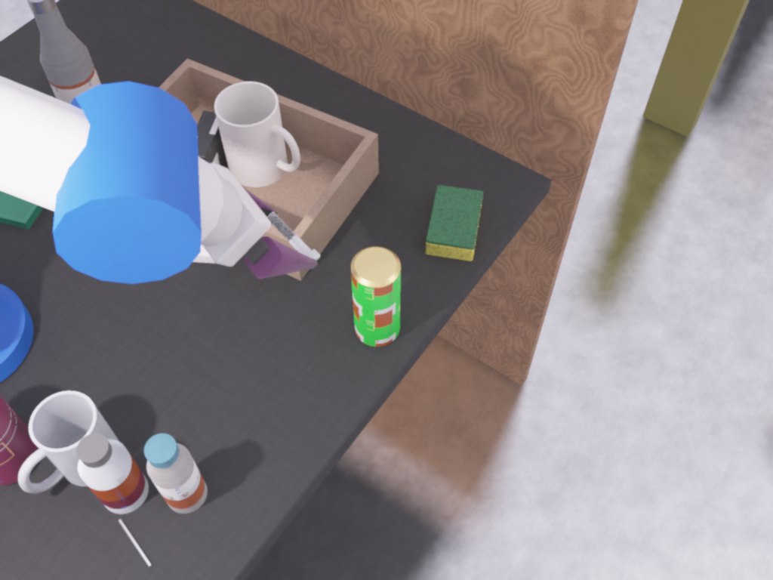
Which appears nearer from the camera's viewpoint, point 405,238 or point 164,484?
point 164,484

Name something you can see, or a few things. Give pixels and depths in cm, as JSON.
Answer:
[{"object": "mug", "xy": [256, 142], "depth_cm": 104.7}]

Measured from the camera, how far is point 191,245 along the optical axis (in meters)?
0.645

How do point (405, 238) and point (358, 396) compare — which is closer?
point (358, 396)

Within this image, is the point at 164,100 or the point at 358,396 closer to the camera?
the point at 164,100

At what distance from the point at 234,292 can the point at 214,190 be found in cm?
34.1

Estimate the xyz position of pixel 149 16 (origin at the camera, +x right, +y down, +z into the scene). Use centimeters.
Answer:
(-37.2, -42.9, 131.4)

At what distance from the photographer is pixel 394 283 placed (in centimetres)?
88.4

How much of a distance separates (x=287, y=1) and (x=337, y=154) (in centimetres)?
38.8

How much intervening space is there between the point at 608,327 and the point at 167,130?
1.430 meters

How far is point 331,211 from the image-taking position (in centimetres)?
103.3

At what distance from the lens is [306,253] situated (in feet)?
2.983

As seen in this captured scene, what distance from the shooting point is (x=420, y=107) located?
4.438 ft

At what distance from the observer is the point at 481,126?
4.253 ft

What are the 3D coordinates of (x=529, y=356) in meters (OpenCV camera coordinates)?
(0.292, 0.136, 1.705)

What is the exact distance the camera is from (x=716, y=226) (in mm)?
2046

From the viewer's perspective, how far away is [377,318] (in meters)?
0.926

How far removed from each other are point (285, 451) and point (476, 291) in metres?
0.810
